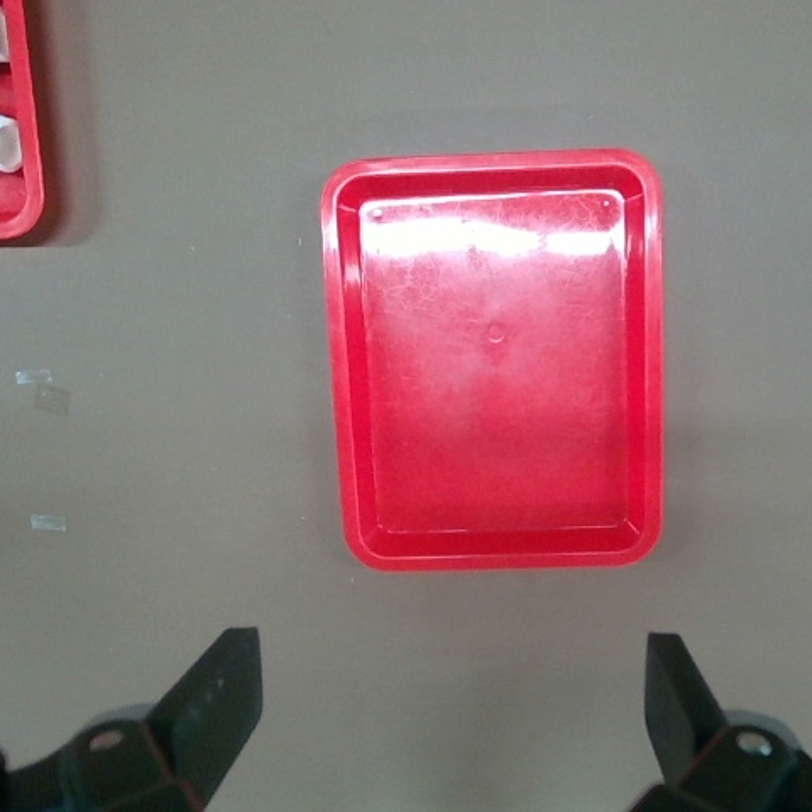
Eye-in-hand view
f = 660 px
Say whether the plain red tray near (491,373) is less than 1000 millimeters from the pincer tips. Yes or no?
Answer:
yes
